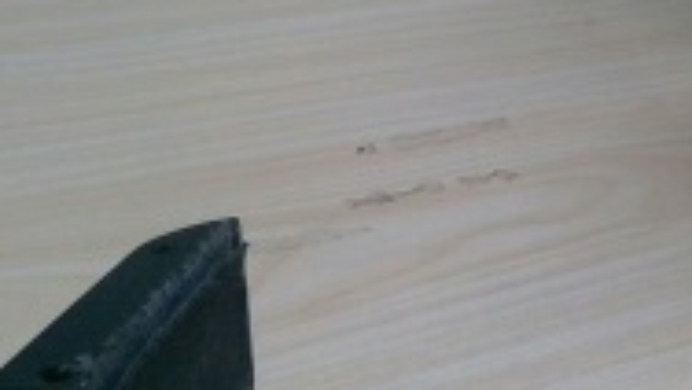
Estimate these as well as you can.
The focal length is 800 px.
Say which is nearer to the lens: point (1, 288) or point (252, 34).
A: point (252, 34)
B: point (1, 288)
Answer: B
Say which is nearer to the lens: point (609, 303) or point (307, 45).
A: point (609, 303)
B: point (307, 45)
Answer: A
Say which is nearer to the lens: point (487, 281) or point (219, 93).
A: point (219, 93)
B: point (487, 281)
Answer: B
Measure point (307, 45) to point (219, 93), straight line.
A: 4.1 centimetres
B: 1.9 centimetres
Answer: A
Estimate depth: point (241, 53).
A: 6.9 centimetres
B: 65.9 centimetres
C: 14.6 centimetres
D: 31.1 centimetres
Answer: D
